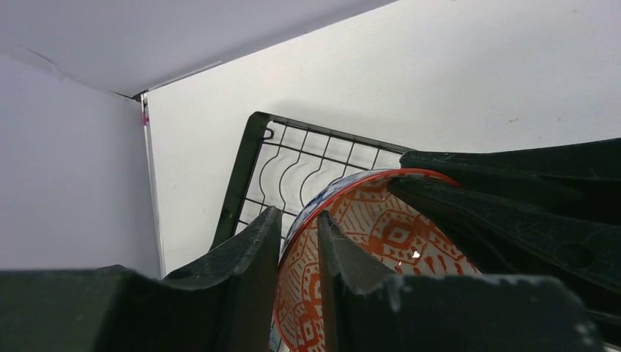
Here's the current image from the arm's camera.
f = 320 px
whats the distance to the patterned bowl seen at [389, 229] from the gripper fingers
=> approx. 7.0 cm
